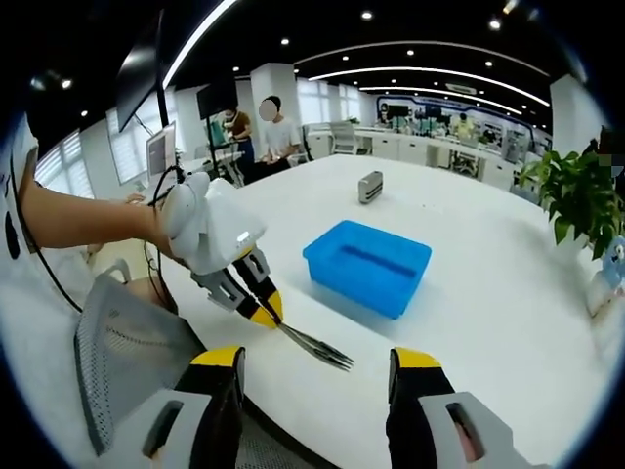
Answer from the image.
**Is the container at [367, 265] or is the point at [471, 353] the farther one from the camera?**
container at [367, 265]

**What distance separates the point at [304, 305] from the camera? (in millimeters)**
291

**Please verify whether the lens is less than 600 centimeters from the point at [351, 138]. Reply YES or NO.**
YES

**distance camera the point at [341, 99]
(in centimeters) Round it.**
470

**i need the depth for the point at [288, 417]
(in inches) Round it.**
6

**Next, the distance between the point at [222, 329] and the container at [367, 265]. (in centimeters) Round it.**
25

